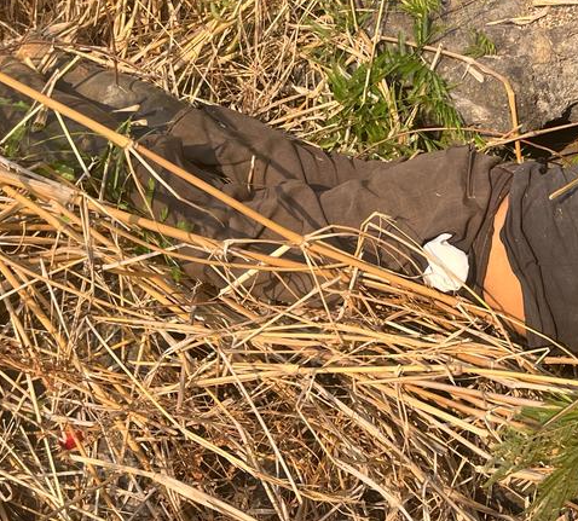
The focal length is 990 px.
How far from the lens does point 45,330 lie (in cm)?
231

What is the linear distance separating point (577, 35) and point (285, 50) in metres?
0.90

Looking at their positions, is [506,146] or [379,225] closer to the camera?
[379,225]

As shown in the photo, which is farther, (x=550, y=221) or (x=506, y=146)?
(x=506, y=146)

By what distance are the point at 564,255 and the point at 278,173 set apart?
75cm

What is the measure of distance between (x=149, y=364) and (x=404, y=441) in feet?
1.92

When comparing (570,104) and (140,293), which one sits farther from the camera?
(570,104)

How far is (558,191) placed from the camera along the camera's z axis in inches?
91.8

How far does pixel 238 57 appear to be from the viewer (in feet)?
10.1

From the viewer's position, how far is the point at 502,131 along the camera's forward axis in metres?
2.93

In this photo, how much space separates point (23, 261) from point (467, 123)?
1.38 m

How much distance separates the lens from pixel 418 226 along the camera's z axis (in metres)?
2.37

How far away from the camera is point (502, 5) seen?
2964 millimetres

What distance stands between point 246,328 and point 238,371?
95 millimetres

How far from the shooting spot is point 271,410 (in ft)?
7.44

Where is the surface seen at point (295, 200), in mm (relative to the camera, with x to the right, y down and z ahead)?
(18, -148, 2421)

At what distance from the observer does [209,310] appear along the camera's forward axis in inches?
89.8

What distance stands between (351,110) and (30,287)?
113 centimetres

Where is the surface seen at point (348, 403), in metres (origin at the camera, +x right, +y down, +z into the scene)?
(0.14, 0.32, 2.26)

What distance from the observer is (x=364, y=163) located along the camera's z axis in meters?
2.60

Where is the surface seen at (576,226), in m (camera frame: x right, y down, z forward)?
(0.67, -0.08, 2.26)
